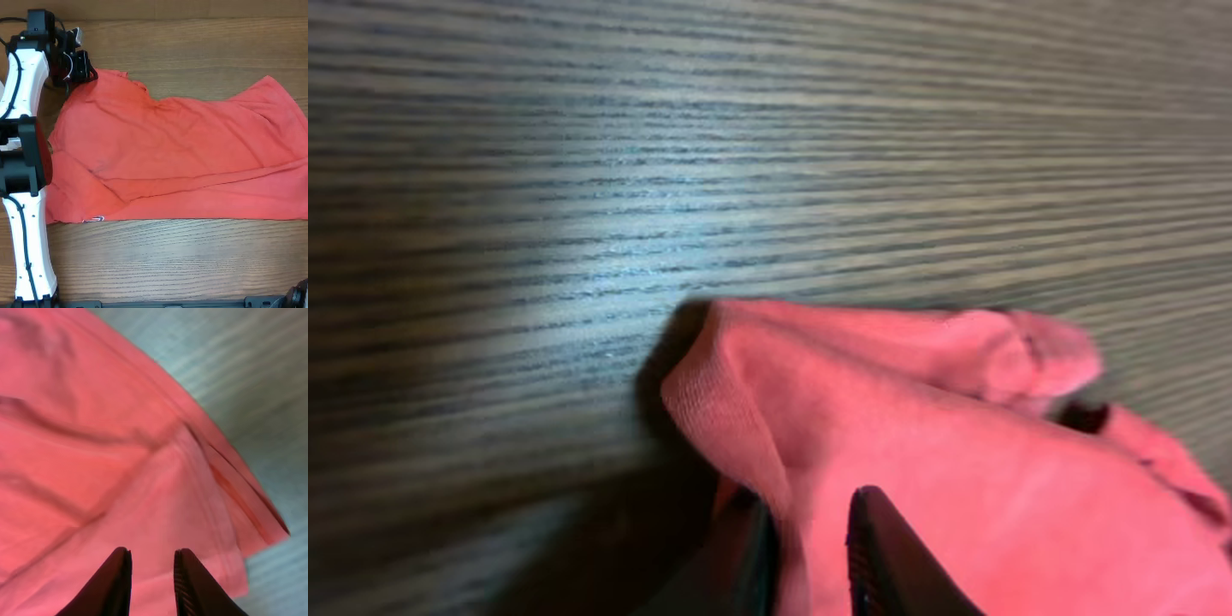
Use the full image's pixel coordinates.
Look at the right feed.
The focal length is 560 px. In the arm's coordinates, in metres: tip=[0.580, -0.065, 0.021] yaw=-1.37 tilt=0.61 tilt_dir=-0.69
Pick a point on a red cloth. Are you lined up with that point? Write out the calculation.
Red cloth: pixel (952, 447)
Going straight down, the gripper lands at: (781, 483)
Offset right in the picture ≈ 0.039 m
Offset up in the picture ≈ 0.002 m
Picture right, in the arm's axes = (cos(yaw), sin(yaw)) = (cos(-1.37), sin(-1.37)) = (0.199, -0.980)
Picture up, in the arm's axes = (-sin(yaw), cos(yaw)) = (0.980, 0.199)
Move = offset right × picture right + offset up × picture up = 0.039 × (0.199, -0.980) + 0.002 × (0.980, 0.199) = (0.010, -0.038) m
New position = tip + move = (0.580, -0.065) + (0.010, -0.038) = (0.590, -0.103) m
Distance to move = √(0.010² + (-0.038)²) = 0.039 m
Lined up (within 0.02 m)? 0.039 ≥ 0.02, so no
